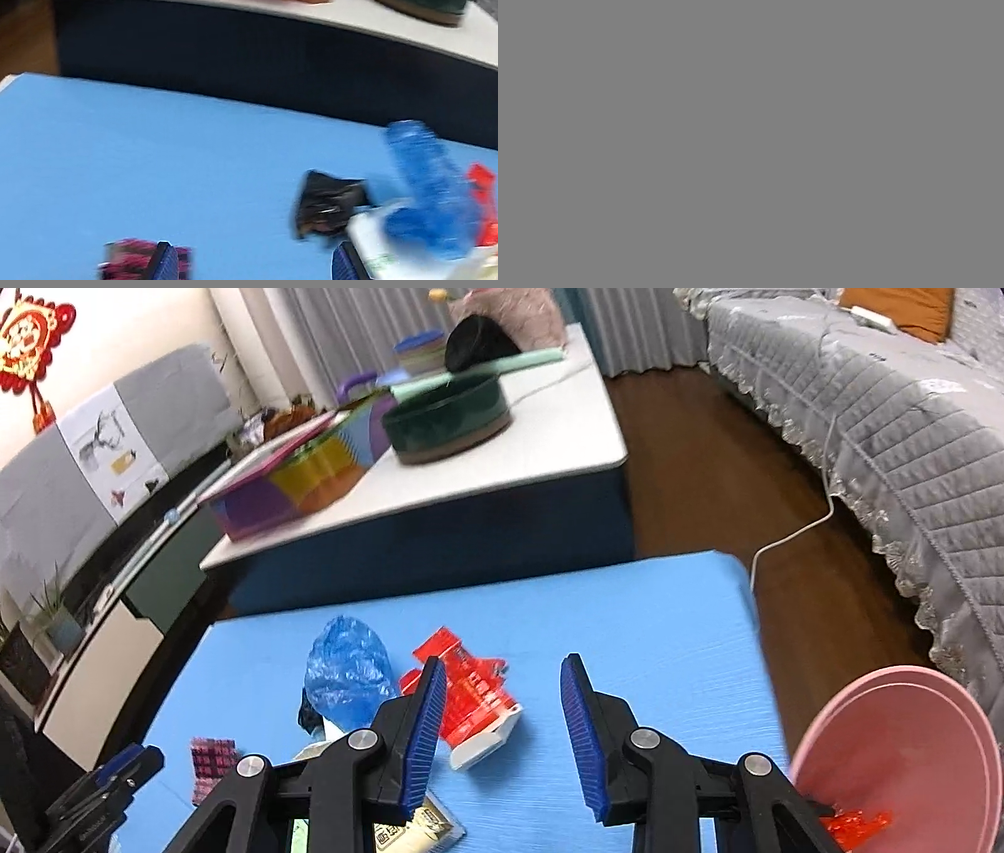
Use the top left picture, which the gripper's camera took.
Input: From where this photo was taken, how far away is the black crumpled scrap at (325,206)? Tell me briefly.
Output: Its depth is about 0.271 meters.
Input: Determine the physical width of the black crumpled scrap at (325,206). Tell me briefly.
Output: It's about 0.045 meters across.
